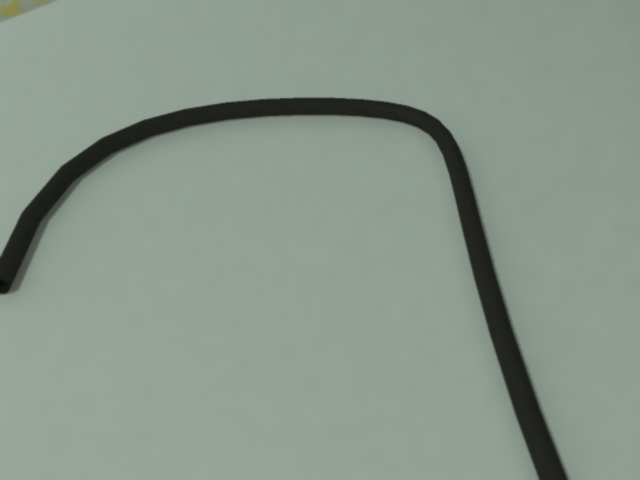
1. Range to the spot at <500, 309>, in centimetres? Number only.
25.6
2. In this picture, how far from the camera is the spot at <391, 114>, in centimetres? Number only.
33.4
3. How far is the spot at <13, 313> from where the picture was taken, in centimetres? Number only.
25.8
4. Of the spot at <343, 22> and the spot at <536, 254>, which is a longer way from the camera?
spot at <343, 22>
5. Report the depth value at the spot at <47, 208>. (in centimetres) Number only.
28.8
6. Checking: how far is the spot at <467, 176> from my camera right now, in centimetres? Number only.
30.3
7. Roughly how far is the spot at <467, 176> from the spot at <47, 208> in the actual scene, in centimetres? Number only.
13.6
